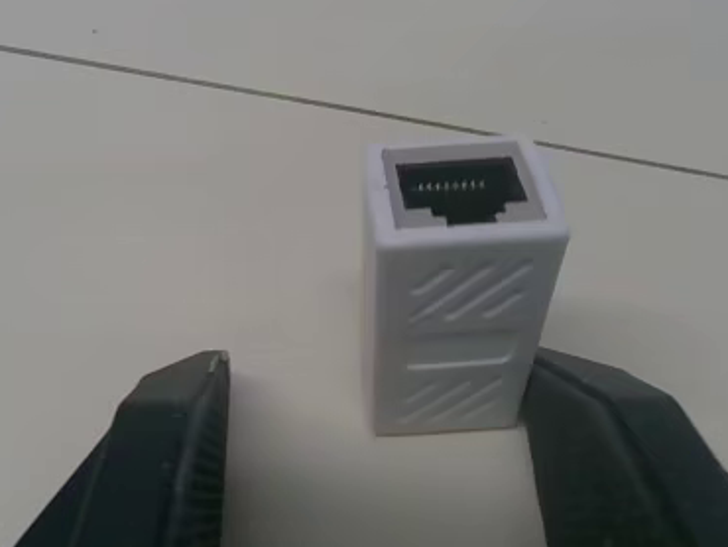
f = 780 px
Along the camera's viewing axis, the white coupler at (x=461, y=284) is 0.08 m out.
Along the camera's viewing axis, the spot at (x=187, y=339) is 0.11 m out.
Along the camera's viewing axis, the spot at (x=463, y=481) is 0.10 m out.
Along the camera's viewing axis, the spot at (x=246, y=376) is 0.11 m out.
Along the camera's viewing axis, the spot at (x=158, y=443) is 0.07 m out.
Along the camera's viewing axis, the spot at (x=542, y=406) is 0.10 m out.
